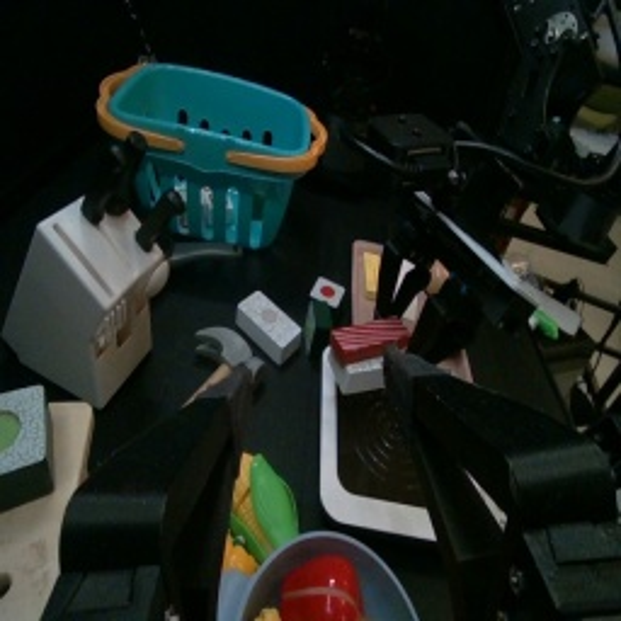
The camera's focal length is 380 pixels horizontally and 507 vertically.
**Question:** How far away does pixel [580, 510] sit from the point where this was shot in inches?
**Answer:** 2.8

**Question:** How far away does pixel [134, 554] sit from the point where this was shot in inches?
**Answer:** 2.7

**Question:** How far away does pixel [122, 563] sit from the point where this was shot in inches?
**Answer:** 2.7

